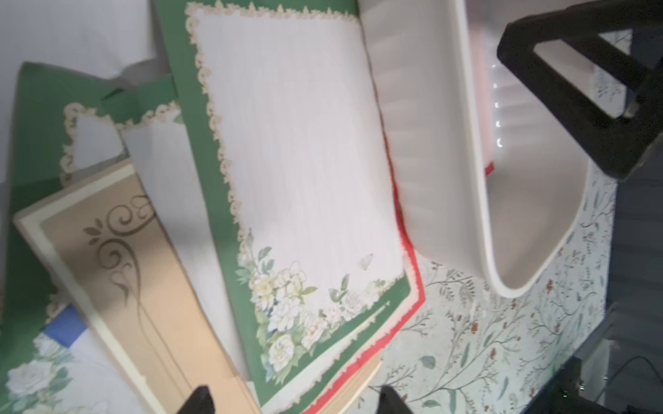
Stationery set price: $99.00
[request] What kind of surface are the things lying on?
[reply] They're lying on a pale surface patterned with leafy sprigs and small flowers.
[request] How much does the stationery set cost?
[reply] It costs $99.00.
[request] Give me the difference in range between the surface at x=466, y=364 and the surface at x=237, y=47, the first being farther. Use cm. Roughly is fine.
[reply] 19
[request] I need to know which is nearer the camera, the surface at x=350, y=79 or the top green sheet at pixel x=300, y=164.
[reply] top green sheet at pixel x=300, y=164
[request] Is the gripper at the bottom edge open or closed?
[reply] The gripper is open, with a gap between its two dark tips.
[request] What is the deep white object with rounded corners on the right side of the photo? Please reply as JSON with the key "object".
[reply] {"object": "white plastic bin"}
